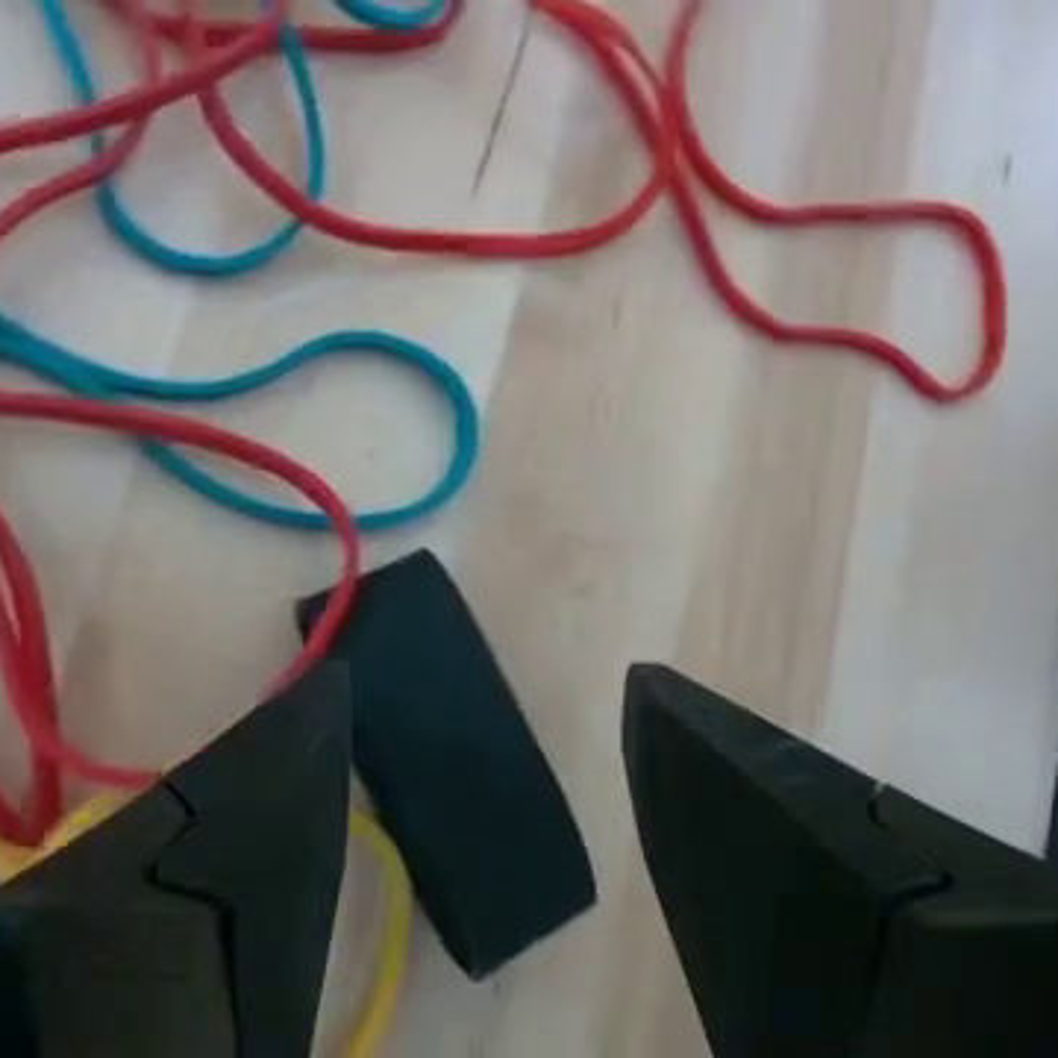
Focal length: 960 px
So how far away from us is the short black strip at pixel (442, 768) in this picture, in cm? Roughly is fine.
around 12 centimeters
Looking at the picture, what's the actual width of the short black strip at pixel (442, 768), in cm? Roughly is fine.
around 2 centimeters
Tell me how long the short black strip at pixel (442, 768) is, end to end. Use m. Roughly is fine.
around 0.05 meters
